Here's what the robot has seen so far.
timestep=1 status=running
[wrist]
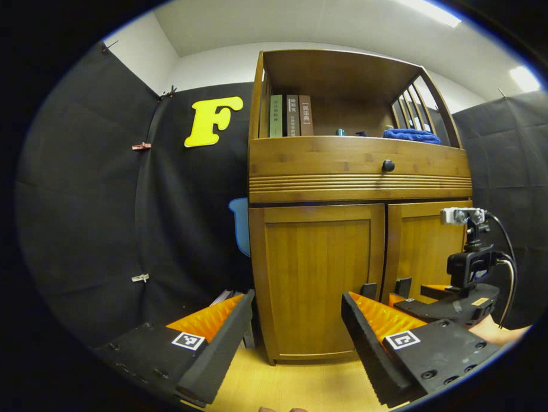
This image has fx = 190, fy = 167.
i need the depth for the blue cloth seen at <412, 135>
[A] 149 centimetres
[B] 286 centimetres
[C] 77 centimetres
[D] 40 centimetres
[D] 40 centimetres
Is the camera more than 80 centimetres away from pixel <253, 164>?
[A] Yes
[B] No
[B] No
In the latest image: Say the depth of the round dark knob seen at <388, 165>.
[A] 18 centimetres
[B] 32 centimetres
[B] 32 centimetres
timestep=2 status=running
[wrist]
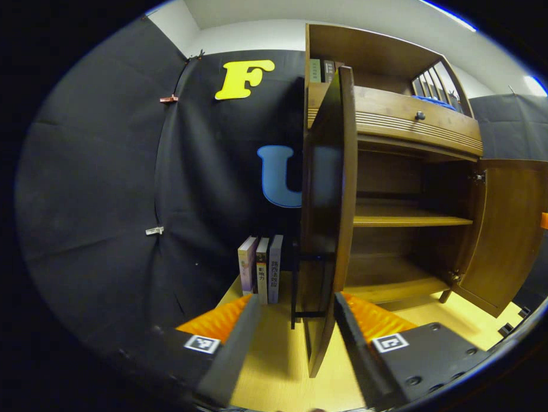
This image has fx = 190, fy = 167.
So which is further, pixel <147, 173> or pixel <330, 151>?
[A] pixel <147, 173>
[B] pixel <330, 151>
[A] pixel <147, 173>
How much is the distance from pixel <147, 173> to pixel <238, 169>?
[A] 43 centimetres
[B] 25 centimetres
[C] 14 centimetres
[A] 43 centimetres
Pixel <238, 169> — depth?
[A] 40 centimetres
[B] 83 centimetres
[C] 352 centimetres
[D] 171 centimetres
[B] 83 centimetres
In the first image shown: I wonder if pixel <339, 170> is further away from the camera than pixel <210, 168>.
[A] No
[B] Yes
[A] No
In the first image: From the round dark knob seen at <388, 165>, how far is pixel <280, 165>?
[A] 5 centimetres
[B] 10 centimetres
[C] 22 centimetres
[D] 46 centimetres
[C] 22 centimetres
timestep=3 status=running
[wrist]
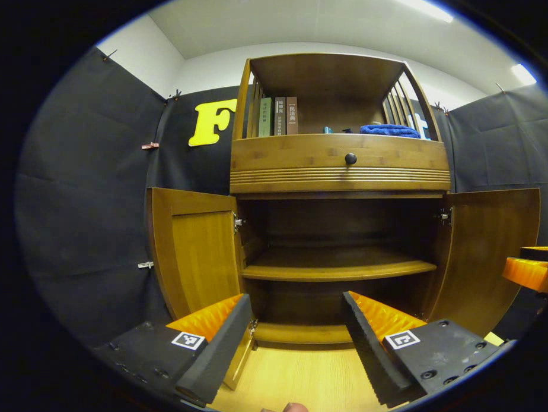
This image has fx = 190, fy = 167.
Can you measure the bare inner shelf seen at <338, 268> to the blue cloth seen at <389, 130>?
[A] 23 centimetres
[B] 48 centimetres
[B] 48 centimetres
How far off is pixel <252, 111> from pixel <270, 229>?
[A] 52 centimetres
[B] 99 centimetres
[A] 52 centimetres
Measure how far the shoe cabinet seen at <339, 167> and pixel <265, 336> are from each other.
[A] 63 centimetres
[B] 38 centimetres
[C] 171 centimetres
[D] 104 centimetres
[A] 63 centimetres
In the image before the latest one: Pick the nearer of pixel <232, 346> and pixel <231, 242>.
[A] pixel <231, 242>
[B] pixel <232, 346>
[B] pixel <232, 346>
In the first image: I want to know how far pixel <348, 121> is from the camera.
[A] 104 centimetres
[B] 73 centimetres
[B] 73 centimetres
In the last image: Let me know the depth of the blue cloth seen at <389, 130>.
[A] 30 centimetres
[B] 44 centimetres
[B] 44 centimetres
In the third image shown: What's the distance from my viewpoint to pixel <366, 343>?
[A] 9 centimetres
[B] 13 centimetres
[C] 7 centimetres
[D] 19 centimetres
[C] 7 centimetres
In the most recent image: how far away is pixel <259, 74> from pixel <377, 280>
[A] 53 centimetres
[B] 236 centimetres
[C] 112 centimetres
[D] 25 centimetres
[C] 112 centimetres
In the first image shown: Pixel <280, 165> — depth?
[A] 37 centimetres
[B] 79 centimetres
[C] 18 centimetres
[A] 37 centimetres
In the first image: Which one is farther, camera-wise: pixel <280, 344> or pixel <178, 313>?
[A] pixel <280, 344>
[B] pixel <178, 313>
[B] pixel <178, 313>
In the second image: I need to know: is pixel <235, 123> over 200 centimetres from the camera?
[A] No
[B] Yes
[A] No
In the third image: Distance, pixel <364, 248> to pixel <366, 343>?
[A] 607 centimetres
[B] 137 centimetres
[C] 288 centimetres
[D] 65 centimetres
[D] 65 centimetres
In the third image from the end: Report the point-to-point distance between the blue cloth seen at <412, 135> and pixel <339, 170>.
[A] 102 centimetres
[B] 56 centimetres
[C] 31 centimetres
[C] 31 centimetres
